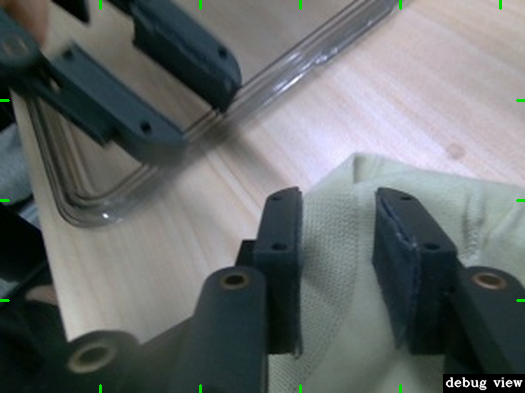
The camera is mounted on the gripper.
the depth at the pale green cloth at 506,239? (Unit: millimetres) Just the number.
80
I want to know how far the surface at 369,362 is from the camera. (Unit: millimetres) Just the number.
84
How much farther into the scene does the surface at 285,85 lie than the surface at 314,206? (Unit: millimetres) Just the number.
63
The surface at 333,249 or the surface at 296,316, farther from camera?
surface at 333,249
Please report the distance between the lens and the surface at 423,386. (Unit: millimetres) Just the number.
80
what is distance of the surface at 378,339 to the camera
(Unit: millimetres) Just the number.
84
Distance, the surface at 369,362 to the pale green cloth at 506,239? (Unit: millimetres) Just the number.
42
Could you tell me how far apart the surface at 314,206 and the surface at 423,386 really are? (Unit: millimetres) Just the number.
49
